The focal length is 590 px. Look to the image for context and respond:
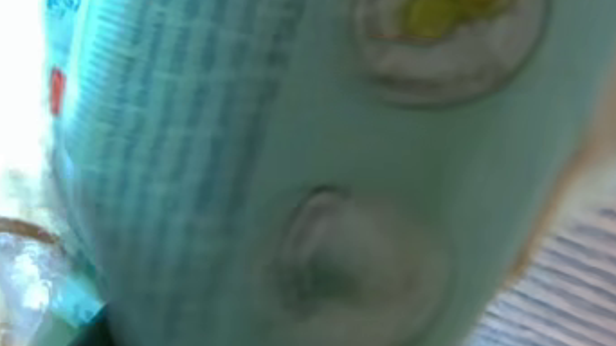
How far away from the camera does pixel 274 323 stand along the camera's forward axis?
0.07 meters

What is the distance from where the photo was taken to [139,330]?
0.07 m

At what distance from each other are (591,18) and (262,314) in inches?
2.62

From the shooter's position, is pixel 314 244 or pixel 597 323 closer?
pixel 314 244

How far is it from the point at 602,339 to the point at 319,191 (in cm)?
8.7

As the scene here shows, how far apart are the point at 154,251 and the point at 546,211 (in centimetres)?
8.1

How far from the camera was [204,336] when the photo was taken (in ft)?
0.24

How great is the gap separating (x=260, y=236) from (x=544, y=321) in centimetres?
8.5

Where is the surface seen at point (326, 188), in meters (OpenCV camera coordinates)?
(0.002, 0.002, 0.076)

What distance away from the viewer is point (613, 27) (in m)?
0.10

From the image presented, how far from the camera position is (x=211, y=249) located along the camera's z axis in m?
0.07

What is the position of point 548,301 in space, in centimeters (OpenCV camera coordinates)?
(4.8, 2.6, 13.1)

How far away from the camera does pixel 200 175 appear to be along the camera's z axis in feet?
0.23

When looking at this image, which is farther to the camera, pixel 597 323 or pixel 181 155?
pixel 597 323

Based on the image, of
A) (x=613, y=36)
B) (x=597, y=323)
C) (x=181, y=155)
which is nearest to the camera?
(x=181, y=155)

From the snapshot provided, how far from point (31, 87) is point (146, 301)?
0.240 ft

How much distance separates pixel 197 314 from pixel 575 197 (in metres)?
0.08

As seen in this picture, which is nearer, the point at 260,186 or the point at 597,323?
the point at 260,186

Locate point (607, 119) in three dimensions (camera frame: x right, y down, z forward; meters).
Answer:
(0.050, -0.009, 0.107)

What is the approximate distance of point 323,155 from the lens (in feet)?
0.25

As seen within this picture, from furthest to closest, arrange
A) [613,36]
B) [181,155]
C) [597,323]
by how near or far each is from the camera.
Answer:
1. [597,323]
2. [613,36]
3. [181,155]

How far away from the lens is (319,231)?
76 millimetres

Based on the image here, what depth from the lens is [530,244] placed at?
125mm
